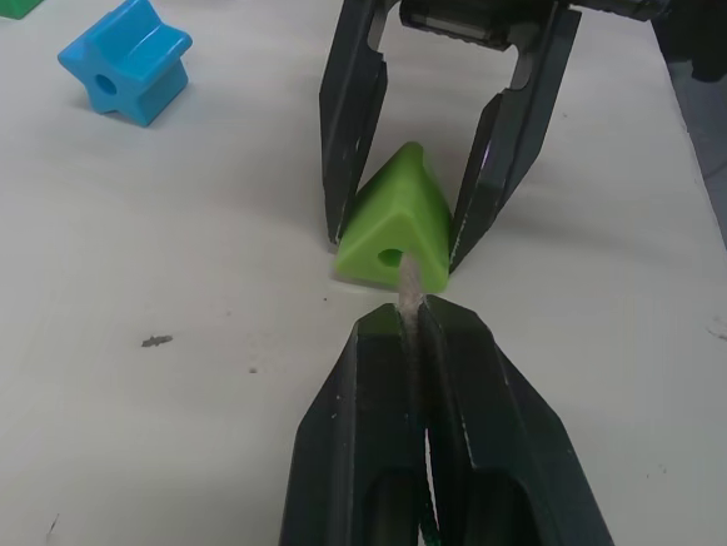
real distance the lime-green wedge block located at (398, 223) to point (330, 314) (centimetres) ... 3.0
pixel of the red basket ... not found
